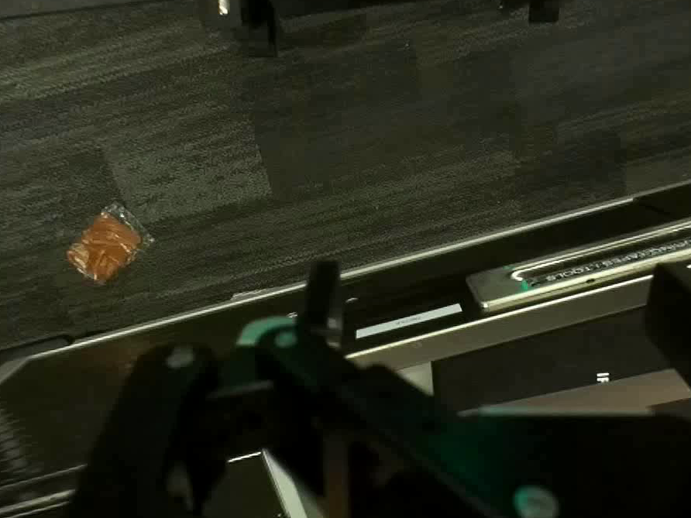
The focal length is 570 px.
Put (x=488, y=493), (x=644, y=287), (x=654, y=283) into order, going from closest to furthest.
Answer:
(x=488, y=493)
(x=654, y=283)
(x=644, y=287)

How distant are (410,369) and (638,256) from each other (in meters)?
0.175

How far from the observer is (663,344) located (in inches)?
5.79

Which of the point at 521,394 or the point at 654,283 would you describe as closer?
the point at 654,283

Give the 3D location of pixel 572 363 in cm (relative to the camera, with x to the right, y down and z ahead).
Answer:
(15.4, 7.1, 37.6)

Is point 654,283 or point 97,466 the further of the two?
point 654,283

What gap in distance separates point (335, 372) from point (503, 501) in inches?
1.55

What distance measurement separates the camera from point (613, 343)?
1.217 feet

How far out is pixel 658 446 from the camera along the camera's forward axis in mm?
84

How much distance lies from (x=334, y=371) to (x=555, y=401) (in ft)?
1.086

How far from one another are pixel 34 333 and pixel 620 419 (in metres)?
1.536

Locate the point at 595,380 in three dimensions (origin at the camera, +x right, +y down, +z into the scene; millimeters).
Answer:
(172, 84, 378)

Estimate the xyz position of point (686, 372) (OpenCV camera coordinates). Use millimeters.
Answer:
(85, 28, 135)

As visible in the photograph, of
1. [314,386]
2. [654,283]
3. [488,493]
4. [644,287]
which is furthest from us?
[644,287]

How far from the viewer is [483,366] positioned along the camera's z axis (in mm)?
378

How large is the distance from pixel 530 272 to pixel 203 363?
1.108ft

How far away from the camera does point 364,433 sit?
0.285 ft

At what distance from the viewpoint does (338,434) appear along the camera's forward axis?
0.310ft

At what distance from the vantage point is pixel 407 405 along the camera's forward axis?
8.7 centimetres

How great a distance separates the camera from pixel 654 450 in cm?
8.4

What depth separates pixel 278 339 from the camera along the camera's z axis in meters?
0.115
